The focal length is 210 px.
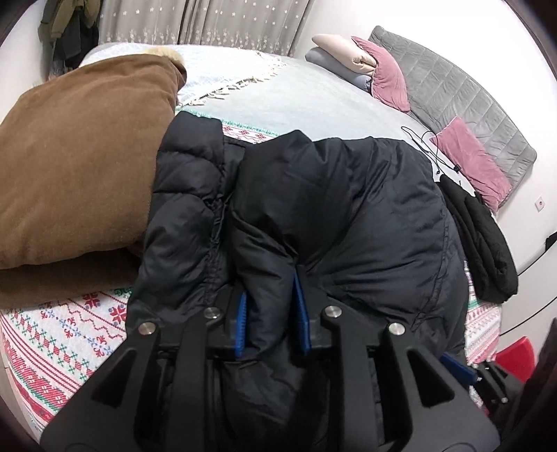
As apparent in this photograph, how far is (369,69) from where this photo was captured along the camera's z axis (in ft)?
3.544

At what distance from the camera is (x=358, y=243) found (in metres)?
0.126

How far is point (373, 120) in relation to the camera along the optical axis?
2.329 feet

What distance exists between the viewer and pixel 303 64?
3.715 ft

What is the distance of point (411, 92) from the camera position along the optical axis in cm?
121.7

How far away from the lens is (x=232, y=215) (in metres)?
0.109

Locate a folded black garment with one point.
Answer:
(484,236)

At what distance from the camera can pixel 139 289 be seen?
0.087 m

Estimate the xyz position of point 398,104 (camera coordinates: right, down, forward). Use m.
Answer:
(0.976, -0.863, 1.216)

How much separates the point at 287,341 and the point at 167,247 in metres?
0.073

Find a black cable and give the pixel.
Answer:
(428, 146)

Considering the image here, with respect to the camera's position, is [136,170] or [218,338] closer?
[218,338]

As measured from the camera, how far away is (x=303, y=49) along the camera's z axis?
1.930m

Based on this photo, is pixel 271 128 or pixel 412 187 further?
pixel 271 128

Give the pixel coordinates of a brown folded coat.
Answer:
(80, 156)

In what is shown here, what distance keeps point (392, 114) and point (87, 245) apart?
140.8 cm

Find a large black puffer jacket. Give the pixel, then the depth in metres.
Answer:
(366, 216), 0.132 metres

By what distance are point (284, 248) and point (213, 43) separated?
235.2 centimetres

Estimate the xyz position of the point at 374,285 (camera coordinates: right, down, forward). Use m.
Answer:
(0.065, 0.042, 0.116)

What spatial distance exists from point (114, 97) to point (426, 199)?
0.304m

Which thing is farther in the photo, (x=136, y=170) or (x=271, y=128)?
(x=271, y=128)
